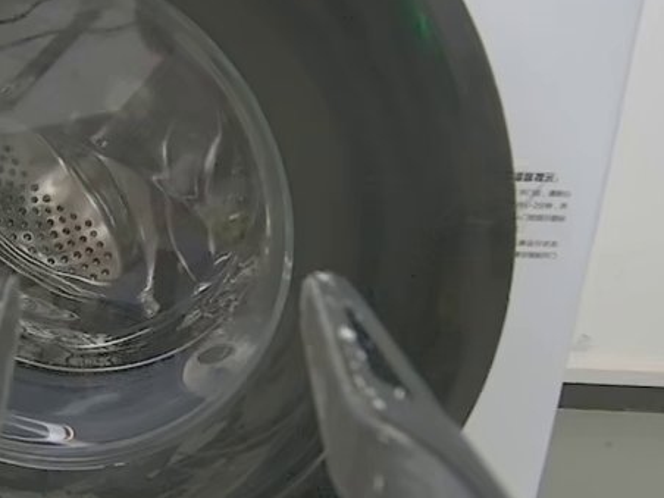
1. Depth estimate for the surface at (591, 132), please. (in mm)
From the viewpoint of this photo, the surface at (591, 132) is 351 mm away.
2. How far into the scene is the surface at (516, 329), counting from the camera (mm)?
Judging by eye, the surface at (516, 329) is 384 mm from the camera.
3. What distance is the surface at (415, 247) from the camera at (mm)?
The range from the camera to the surface at (415, 247) is 341 mm.
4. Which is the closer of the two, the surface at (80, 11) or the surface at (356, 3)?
Comparing the surface at (80, 11) and the surface at (356, 3), the smaller distance from the camera belongs to the surface at (356, 3).
